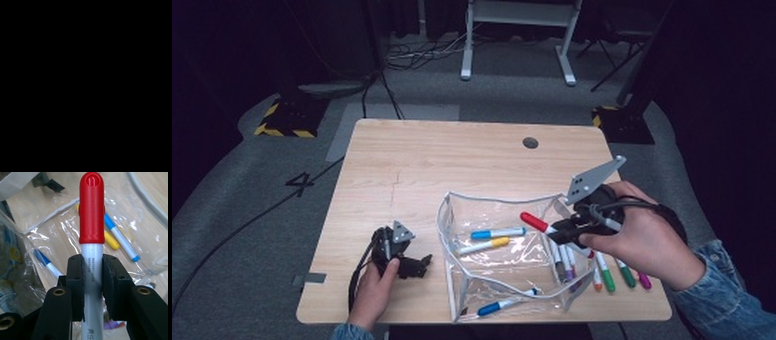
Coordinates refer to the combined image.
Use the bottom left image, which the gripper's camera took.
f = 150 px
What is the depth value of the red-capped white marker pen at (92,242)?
Looks like 109 millimetres.
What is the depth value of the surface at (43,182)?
Looks like 328 millimetres.
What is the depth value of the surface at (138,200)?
Looks like 370 millimetres.
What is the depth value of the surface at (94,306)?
Looks like 105 millimetres.
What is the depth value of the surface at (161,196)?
Looks like 373 millimetres.
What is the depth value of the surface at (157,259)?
Looks like 343 millimetres.
